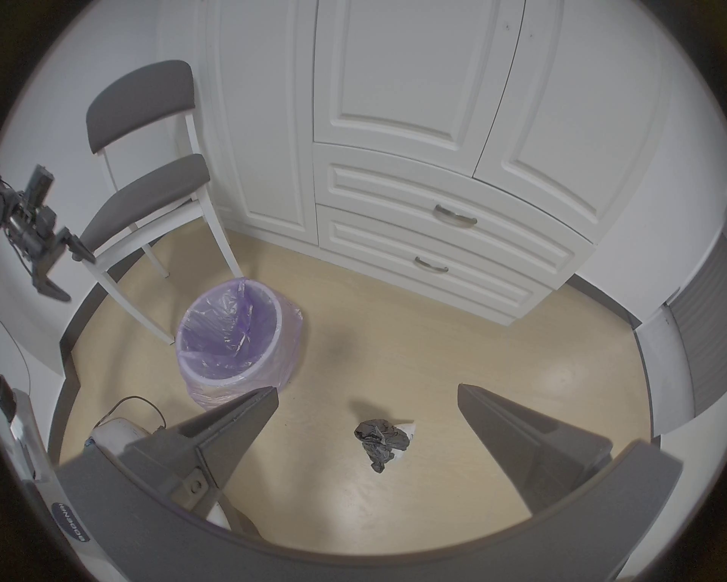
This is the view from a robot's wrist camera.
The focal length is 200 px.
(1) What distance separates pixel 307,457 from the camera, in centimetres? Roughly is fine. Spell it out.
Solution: thirty-nine centimetres
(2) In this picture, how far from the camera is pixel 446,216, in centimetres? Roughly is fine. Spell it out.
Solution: forty-six centimetres
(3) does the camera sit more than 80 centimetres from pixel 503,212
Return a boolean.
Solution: false
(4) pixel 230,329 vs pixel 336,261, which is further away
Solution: pixel 336,261
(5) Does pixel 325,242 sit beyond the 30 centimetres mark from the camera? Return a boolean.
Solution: true
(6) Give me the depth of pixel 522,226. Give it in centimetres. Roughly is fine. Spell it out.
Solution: thirty-nine centimetres
